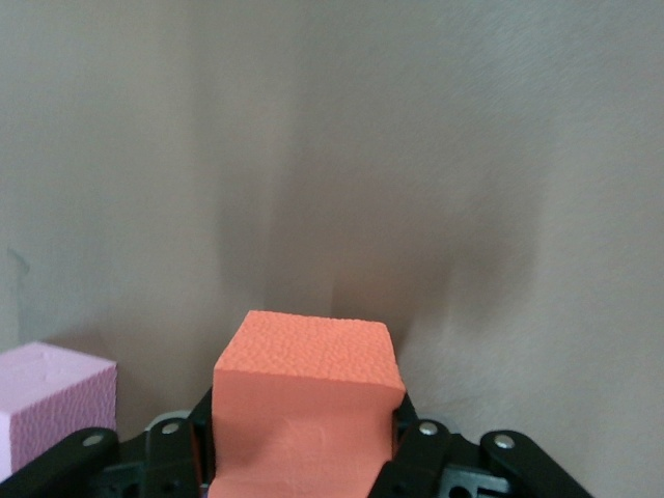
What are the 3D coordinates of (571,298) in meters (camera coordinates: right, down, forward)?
(0.096, 0.018, 0.163)

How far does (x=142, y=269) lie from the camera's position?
0.717ft

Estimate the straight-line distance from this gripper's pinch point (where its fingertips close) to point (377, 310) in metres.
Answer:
0.051

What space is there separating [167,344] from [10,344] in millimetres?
119

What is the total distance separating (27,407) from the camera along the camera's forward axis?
0.184m

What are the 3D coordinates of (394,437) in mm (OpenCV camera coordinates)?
(18, 56, 121)

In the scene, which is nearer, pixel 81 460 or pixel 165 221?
pixel 81 460

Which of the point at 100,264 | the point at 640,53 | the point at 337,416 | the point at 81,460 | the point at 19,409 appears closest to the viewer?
the point at 81,460

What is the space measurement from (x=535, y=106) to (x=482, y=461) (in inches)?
5.16

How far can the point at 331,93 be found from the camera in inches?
7.05

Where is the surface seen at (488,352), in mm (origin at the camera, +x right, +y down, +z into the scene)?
(66, 43, 174)

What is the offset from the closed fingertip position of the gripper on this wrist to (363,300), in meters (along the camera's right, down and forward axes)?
(0.023, -0.041, 0.022)

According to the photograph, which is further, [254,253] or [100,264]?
[100,264]

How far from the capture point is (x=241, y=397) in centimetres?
11.8

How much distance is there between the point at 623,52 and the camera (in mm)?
148

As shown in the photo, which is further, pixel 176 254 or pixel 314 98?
pixel 176 254

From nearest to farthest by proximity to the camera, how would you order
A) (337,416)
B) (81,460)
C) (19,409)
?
(81,460)
(337,416)
(19,409)

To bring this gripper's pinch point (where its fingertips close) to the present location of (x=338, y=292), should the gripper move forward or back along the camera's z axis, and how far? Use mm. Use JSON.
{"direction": "forward", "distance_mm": 25}

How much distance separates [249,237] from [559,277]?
0.458ft

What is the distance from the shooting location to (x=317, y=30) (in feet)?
0.582

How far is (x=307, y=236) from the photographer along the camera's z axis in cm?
19.0

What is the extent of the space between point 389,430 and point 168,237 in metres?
0.151

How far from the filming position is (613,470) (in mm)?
166

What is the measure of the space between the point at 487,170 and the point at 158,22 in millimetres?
174

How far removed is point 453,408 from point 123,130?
216mm

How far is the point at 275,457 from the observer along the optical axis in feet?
0.401

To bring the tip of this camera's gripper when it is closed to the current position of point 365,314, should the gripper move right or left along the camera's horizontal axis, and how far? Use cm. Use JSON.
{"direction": "right", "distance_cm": 2.4}
